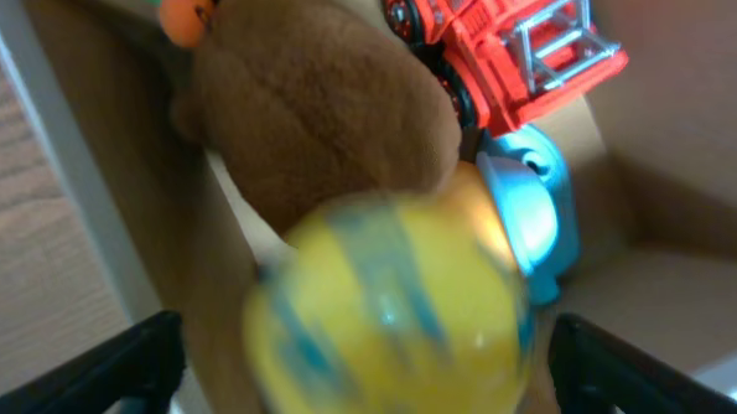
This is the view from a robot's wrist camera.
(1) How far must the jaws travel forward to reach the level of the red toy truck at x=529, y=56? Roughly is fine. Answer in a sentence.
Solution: The forward distance from the fingertips along the gripper's pointing direction to the red toy truck at x=529, y=56 is 71 mm.
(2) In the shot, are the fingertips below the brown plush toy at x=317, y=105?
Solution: Yes.
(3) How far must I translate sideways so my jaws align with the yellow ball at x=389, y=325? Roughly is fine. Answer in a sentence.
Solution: Compared with the fingertips, the yellow ball at x=389, y=325 sits off to the side by 7 mm right.
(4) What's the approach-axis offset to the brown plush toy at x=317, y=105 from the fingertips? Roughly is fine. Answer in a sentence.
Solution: Projected onto the approach axis, the distance from the fingertips to the brown plush toy at x=317, y=105 comes to 34 mm.
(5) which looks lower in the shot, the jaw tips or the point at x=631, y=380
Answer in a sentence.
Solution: The point at x=631, y=380 is lower in the shot.
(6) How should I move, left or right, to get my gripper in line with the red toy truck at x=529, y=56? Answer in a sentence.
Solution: Relative to the end effector, the red toy truck at x=529, y=56 falls on the right.
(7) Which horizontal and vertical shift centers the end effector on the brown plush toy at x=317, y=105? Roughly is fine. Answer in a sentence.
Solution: To point right at the brown plush toy at x=317, y=105, I need to shift 11 mm left and 46 mm up.
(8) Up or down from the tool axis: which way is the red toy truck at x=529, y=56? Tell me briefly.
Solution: Go up.
